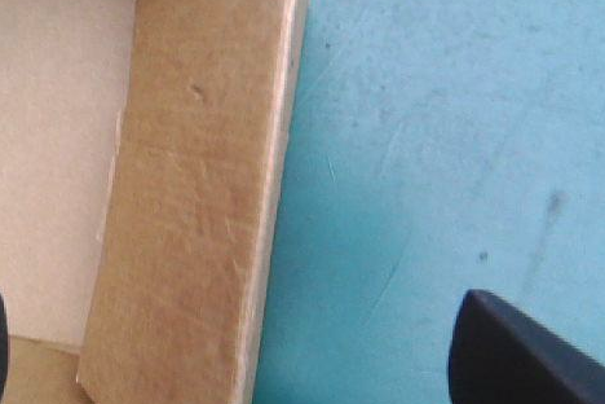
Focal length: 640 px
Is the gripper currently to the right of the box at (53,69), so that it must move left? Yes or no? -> yes
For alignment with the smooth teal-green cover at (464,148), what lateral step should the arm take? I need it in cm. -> 10.4cm right
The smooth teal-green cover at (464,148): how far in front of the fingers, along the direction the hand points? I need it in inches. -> 6.4in
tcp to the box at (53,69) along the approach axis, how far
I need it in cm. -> 20.2cm
